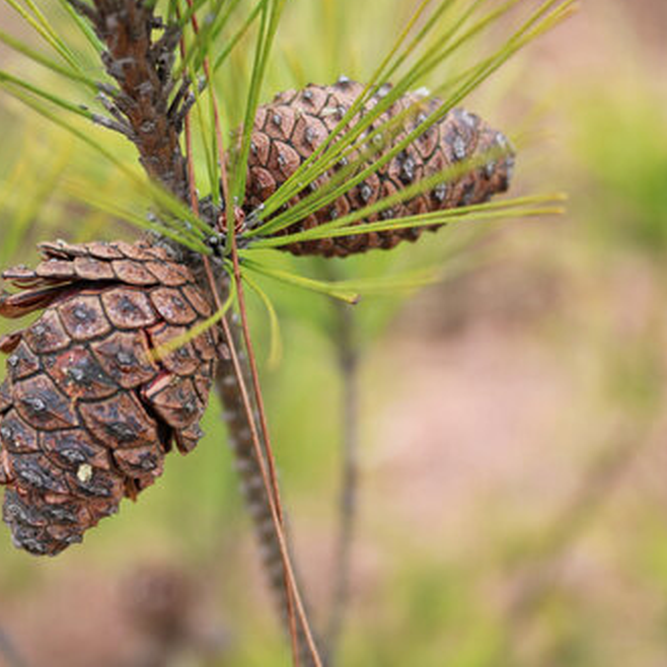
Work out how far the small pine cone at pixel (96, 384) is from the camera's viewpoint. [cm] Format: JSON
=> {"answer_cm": 19.0}
